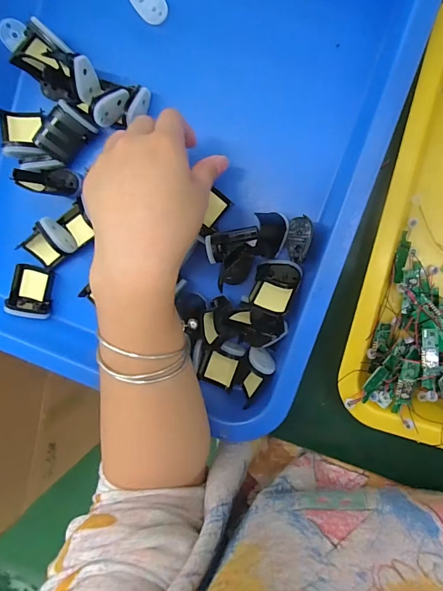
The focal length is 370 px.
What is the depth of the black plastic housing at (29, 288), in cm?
33.0
